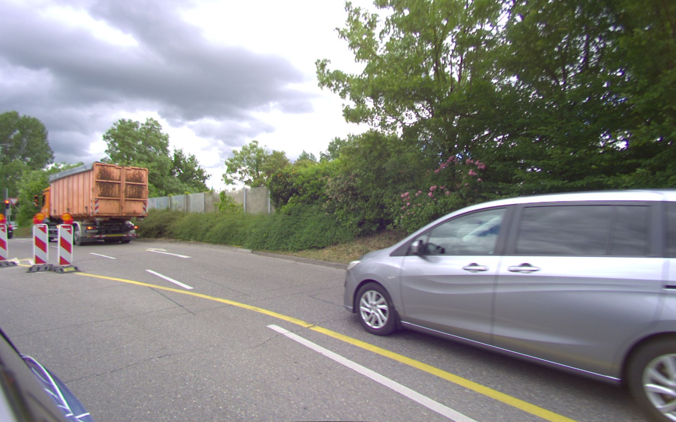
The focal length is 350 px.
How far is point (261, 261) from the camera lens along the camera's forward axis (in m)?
11.7

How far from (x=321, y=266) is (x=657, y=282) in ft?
26.1

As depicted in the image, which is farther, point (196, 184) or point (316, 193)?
point (196, 184)

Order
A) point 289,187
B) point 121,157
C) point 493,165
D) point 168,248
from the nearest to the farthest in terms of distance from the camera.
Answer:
point 493,165, point 289,187, point 168,248, point 121,157

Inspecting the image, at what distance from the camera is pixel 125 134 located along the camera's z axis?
43158 mm

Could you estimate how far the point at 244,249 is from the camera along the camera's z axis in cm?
1359

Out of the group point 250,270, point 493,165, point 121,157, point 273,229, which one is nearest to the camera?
point 493,165

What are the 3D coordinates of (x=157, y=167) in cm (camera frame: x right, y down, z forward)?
(-2157, -501, 4313)

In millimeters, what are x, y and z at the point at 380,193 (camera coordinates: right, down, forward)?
(1366, -465, 10050)

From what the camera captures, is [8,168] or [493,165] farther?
[8,168]

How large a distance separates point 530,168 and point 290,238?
24.6 feet

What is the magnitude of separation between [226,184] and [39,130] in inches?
3368

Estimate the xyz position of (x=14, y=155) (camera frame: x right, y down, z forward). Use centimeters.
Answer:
(-6439, -1064, 7101)

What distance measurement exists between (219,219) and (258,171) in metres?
3.10

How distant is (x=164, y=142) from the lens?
153ft

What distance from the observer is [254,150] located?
58.0 feet

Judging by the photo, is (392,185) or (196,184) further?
(196,184)

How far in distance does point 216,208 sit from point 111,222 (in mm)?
4814

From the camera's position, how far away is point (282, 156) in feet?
54.2

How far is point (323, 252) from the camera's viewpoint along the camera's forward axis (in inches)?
446

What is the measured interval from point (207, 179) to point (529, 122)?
164 feet

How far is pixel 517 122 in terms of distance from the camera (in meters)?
8.72

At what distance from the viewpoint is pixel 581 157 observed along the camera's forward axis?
689 centimetres
